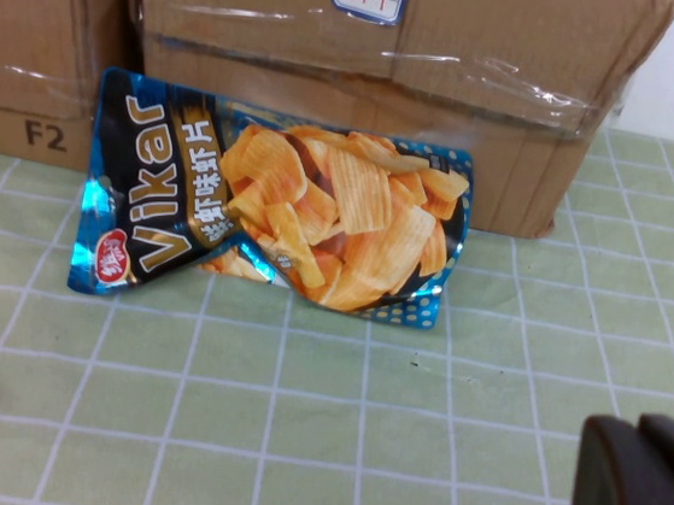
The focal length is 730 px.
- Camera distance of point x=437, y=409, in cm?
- Somewhere near 39.6 centimeters.
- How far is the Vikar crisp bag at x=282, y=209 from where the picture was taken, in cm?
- 40.6 centimeters.
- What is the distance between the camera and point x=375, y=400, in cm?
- Somewhere near 39.3 centimeters.
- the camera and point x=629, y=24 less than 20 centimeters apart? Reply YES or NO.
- NO.
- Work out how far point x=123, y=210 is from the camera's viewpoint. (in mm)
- The depth is 422 millimeters.
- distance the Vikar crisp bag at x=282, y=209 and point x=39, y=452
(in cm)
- Estimated: 17.3 centimeters.
